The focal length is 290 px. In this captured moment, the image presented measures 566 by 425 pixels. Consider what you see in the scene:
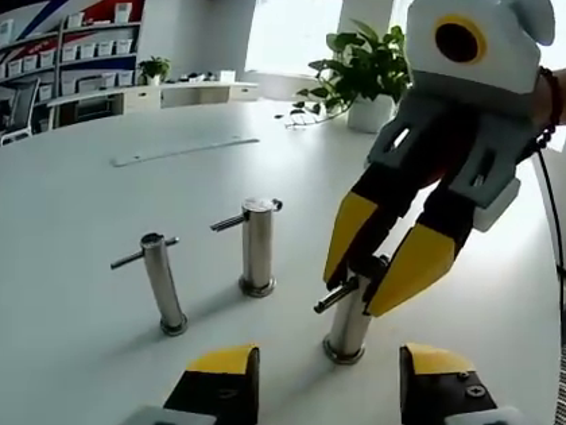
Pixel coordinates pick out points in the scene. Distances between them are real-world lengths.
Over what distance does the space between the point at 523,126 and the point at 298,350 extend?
0.178 meters

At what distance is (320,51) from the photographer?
10.064 feet

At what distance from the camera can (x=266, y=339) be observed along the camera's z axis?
15.8 cm

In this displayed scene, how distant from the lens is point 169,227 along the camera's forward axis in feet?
0.848

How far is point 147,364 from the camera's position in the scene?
131 mm

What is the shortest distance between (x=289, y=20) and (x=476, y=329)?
419.8 centimetres

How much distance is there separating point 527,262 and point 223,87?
143.35 inches

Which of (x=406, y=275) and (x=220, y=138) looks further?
(x=220, y=138)

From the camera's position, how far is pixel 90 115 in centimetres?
293.3

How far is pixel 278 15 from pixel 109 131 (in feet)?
12.800

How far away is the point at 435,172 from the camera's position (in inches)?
5.61

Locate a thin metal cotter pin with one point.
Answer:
(334, 294)

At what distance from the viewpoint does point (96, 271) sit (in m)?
0.191

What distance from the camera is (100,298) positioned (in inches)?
6.60

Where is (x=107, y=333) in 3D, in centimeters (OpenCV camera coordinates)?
(-11.4, 7.3, 14.3)

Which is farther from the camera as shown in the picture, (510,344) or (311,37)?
(311,37)

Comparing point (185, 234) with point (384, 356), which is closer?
point (384, 356)

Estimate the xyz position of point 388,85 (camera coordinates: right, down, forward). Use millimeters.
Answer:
(288, -364, 711)
